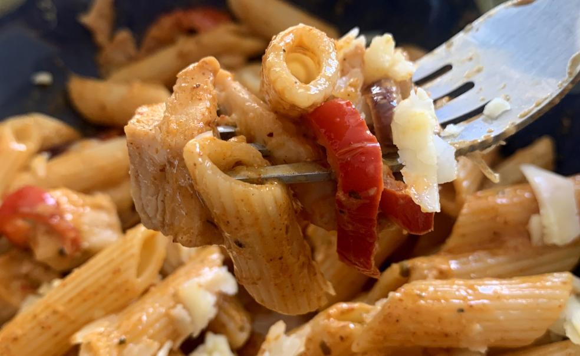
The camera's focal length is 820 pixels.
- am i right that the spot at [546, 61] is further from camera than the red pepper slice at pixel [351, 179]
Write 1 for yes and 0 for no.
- 1
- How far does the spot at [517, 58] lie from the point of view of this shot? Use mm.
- 160 mm
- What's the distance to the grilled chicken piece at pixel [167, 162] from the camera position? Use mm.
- 144 mm
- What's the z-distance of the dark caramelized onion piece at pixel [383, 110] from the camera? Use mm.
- 146 mm
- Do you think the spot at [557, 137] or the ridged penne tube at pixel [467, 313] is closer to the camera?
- the ridged penne tube at pixel [467, 313]
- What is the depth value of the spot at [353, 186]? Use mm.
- 136 mm
